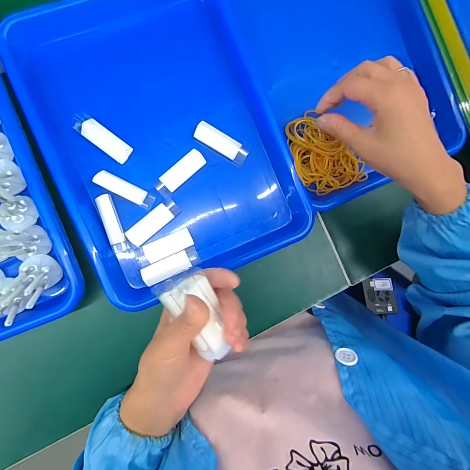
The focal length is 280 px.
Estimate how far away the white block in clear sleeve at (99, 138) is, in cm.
31.9
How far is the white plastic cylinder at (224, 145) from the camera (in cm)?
33.7
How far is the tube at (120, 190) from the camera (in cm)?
31.7
